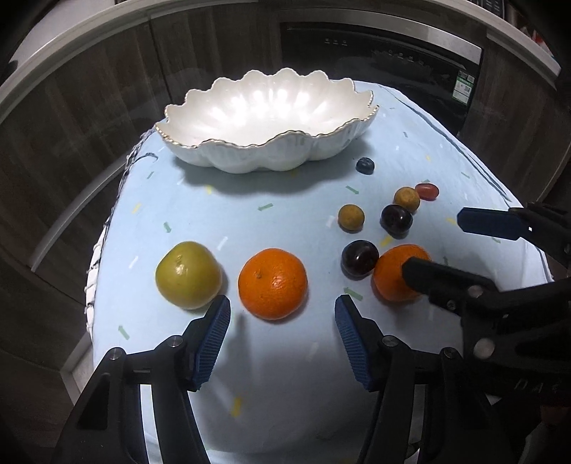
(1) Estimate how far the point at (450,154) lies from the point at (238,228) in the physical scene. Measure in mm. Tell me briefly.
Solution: Roughly 333 mm.
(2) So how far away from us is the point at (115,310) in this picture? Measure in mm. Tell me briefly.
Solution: Depth: 153 mm.
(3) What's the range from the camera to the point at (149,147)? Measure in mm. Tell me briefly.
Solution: Depth: 298 mm.
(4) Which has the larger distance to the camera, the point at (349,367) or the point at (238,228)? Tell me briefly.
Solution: That would be the point at (238,228).
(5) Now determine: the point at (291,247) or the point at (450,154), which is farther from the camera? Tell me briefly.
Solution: The point at (450,154), it's more distant.
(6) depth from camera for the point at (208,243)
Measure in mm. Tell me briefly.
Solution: 190 mm.
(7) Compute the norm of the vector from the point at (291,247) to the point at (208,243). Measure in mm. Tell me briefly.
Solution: approx 74 mm
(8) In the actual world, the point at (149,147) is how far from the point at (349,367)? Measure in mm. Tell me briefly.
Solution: ~405 mm
